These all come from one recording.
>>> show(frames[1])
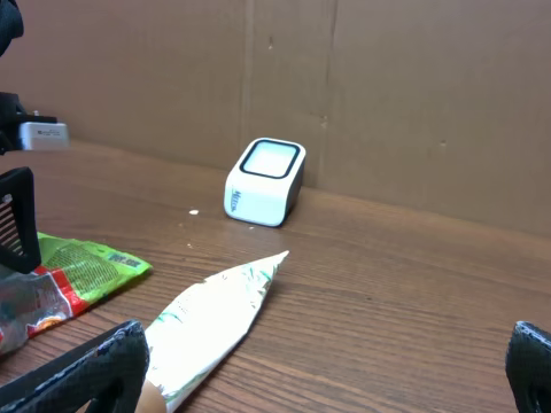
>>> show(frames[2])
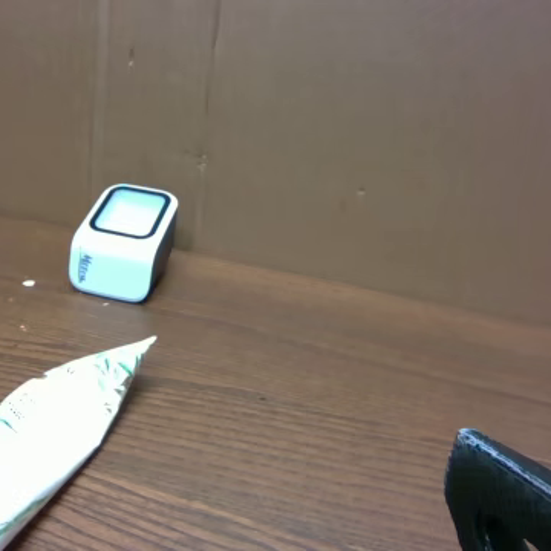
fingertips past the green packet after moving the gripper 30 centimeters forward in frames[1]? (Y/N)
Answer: Y
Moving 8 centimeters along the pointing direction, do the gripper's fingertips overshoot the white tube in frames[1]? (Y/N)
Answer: N
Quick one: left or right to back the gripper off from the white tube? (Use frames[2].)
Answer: Right
